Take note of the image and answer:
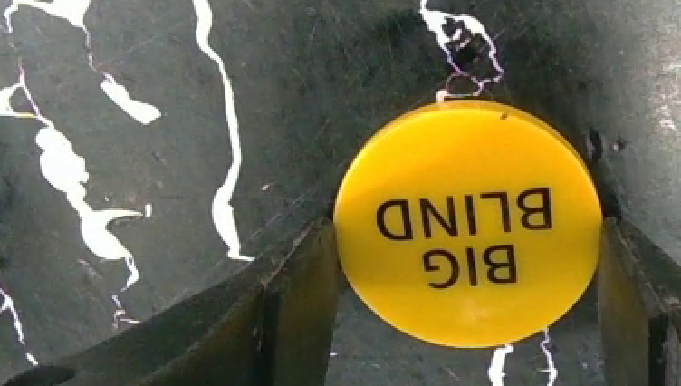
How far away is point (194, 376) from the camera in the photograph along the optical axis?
0.086 m

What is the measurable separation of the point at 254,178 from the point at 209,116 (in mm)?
14

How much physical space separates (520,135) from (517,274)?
0.027 metres

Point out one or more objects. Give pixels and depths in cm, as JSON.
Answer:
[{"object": "yellow button", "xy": [468, 223], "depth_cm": 14.2}]

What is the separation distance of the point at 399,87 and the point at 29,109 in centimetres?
6.8

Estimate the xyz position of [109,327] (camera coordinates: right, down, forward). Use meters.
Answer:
(-0.046, 0.027, 0.176)

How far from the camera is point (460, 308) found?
0.491 feet

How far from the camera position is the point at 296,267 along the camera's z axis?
122mm

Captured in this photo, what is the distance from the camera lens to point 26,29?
15.0 cm

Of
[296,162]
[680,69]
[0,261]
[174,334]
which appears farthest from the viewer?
[0,261]

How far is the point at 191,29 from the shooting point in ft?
0.473

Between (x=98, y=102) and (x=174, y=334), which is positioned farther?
(x=98, y=102)

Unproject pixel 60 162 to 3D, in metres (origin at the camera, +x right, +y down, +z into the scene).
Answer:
(-0.051, -0.006, 0.161)

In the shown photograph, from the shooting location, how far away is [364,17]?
0.137m

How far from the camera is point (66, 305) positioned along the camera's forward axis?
175 mm

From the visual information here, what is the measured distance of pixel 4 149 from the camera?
0.162 meters

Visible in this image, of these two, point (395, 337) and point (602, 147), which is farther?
point (395, 337)

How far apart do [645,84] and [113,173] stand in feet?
0.330
